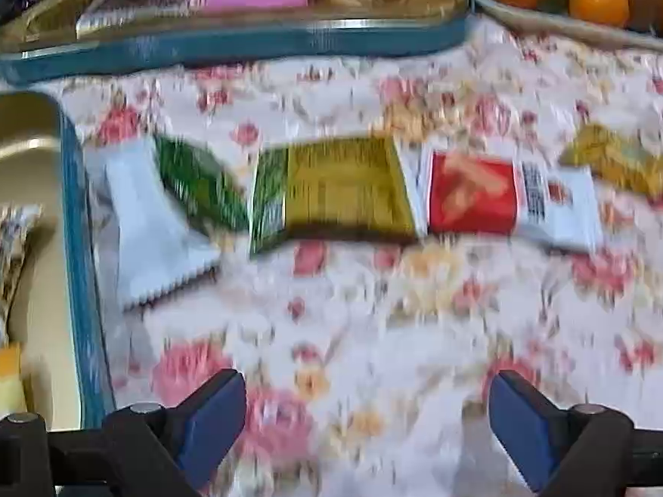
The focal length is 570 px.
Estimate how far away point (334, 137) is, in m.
0.228
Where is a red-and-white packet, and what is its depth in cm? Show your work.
Position in the image: (469, 195)
Edges: (419, 188), (598, 211)
Size in pixels = √((598 - 419)² + (211 - 188)²) = 180 px
Actual size ≈ 7.7 cm
Depth = focal length · actual size / size in pixels = 570 · 7.7 / 180 = 24.4 cm
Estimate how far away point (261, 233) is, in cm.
21.6
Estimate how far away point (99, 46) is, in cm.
26.9
